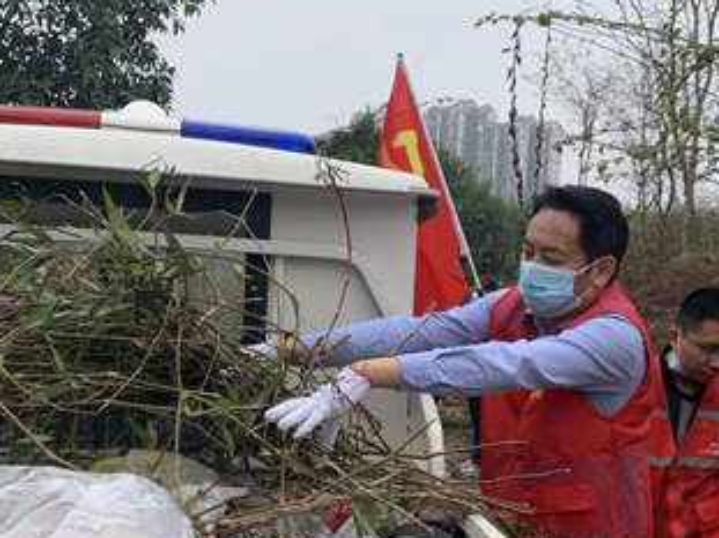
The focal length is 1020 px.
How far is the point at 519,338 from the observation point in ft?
10.2

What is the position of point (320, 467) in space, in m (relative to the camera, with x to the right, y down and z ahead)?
(-0.09, 0.47, 2.40)

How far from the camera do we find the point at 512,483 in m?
2.76

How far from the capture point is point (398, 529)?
7.72ft

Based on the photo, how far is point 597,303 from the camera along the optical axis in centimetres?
285

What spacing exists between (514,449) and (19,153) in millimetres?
1600

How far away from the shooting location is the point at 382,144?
18.3 ft

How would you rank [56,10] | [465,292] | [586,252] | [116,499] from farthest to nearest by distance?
[56,10] → [465,292] → [586,252] → [116,499]

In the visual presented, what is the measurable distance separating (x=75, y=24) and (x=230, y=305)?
6.32 metres

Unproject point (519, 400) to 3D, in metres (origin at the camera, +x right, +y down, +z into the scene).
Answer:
(0.46, 0.38, 2.89)

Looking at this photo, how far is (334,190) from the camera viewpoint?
3093mm

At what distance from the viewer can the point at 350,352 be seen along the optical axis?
298cm

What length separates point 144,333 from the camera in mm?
2507

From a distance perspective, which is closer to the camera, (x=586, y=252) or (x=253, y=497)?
(x=253, y=497)

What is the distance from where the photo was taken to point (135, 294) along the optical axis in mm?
2529

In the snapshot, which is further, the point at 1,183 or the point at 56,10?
the point at 56,10

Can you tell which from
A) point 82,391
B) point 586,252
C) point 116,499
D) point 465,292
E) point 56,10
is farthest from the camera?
point 56,10

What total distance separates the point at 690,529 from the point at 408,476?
128cm

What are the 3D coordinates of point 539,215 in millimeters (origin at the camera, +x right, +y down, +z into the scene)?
(521, -152, 2932)

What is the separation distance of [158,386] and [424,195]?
123 cm

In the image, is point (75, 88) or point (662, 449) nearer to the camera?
point (662, 449)

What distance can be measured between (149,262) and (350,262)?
27.0 inches

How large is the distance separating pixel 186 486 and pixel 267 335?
705 mm
